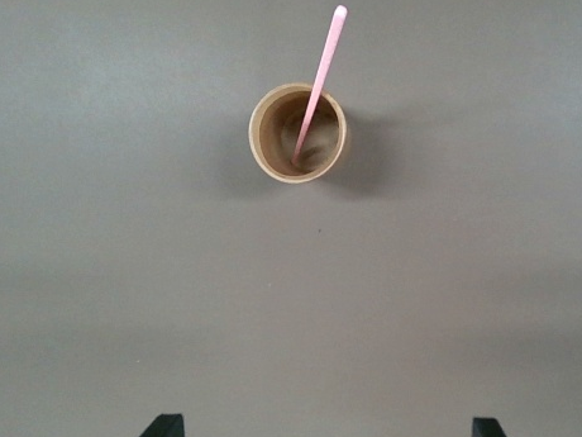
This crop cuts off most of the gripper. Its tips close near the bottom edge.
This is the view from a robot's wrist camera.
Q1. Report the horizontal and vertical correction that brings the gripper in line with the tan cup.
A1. Left by 2.8 inches, up by 5.7 inches.

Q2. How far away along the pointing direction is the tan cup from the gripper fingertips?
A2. 12.5 inches.

